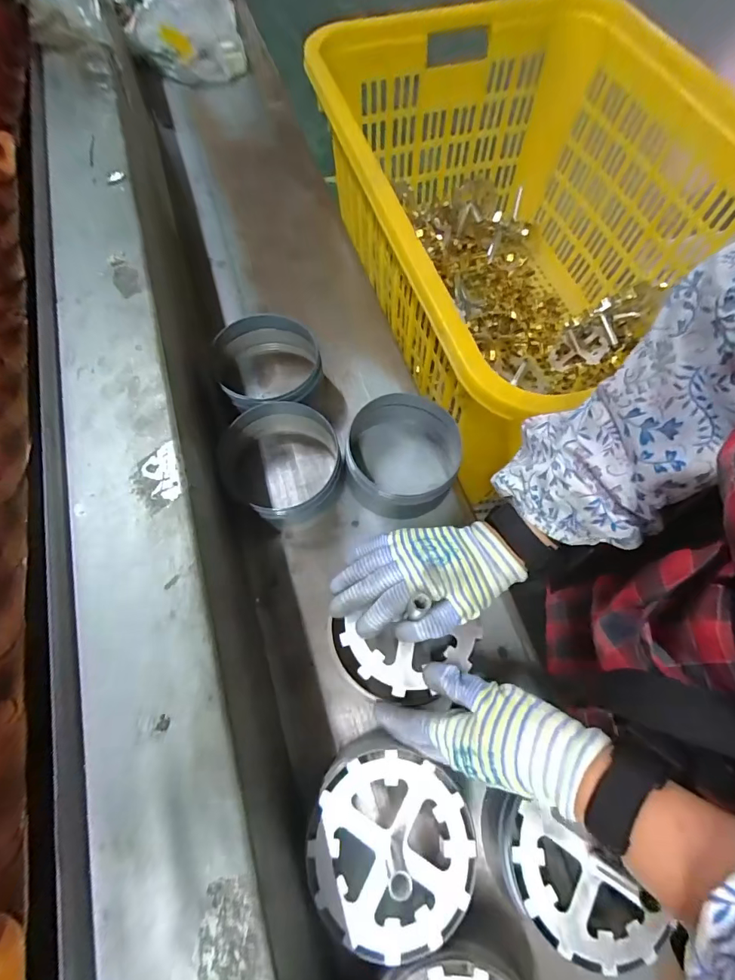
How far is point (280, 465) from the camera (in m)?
0.460
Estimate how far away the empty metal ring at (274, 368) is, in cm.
55.3
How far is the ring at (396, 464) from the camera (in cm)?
51.6
